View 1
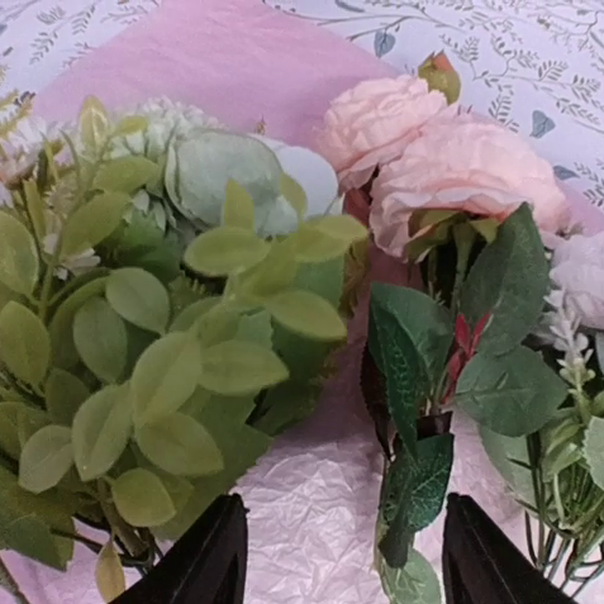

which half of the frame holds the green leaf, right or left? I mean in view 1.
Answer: Left.
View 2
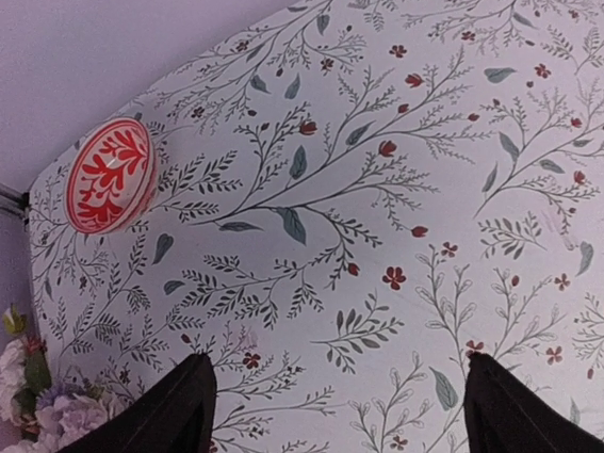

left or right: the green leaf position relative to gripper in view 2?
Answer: Right.
